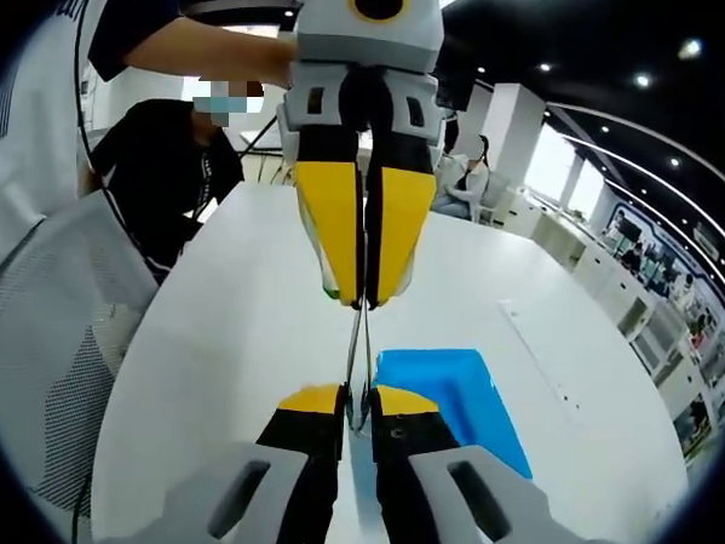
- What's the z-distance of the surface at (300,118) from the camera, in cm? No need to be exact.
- around 9 cm
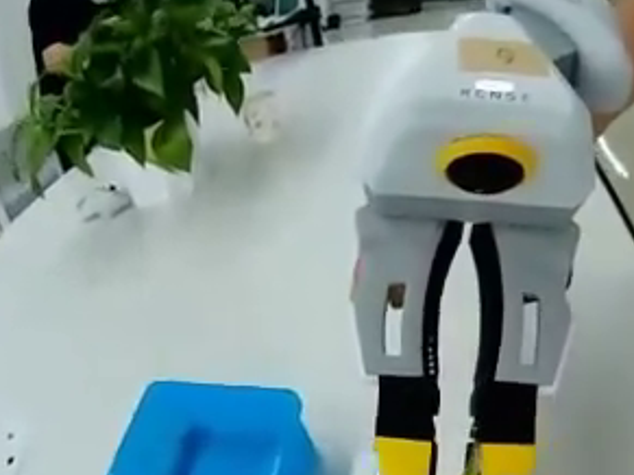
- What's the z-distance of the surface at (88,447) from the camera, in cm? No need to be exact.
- around 34 cm
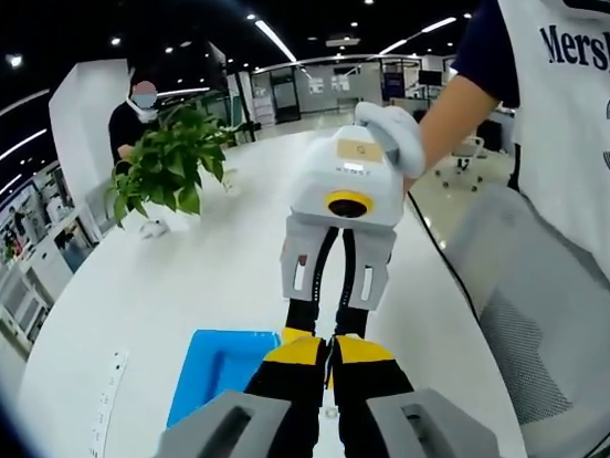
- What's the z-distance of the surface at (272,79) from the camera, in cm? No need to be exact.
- around 542 cm
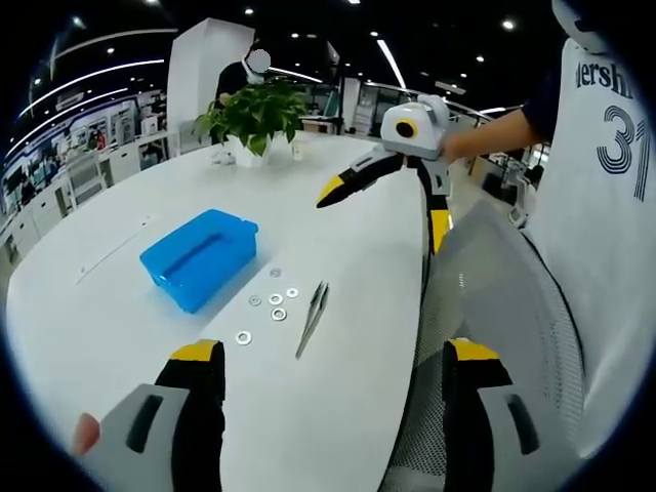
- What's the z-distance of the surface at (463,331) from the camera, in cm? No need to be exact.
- around 25 cm
